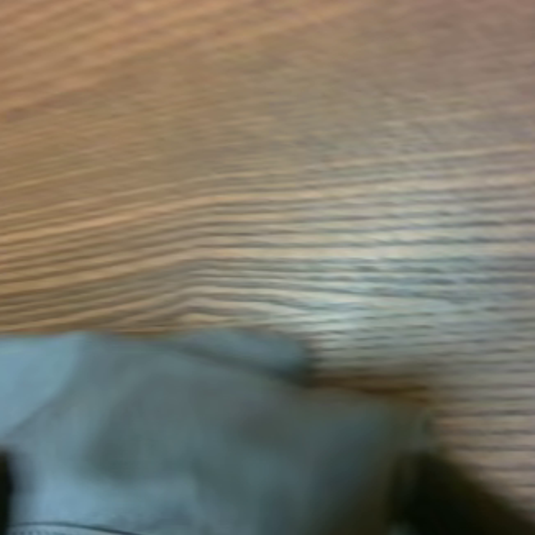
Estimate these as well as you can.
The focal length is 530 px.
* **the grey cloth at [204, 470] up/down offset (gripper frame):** 6 centimetres down
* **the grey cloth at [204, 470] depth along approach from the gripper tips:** 6 centimetres
